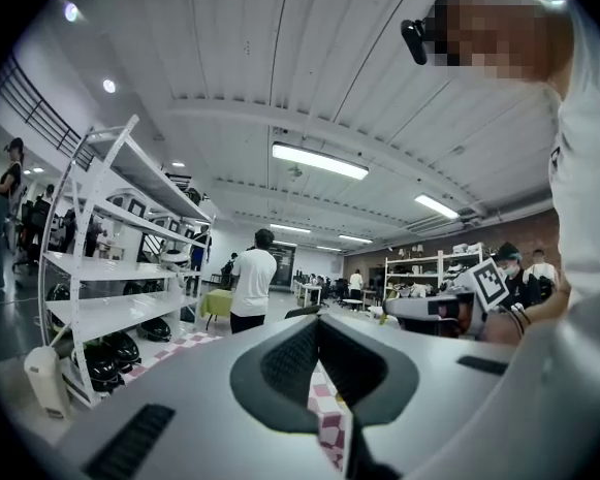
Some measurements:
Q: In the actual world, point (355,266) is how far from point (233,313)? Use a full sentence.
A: The distance of point (355,266) from point (233,313) is about 4.55 m.
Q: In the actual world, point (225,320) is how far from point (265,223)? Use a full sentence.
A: The distance of point (225,320) from point (265,223) is about 2.98 m.
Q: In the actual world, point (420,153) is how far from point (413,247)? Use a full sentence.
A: The distance of point (420,153) from point (413,247) is about 3.00 m.
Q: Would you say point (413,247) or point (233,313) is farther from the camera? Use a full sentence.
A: Between point (413,247) and point (233,313), the greater distance from the camera belongs to point (413,247).
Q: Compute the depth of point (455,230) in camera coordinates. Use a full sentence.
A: The camera is separated from point (455,230) by 2.87 m.
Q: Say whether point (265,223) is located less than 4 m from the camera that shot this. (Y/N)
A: N
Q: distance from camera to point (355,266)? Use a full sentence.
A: From the lens, point (355,266) is about 5.22 m away.
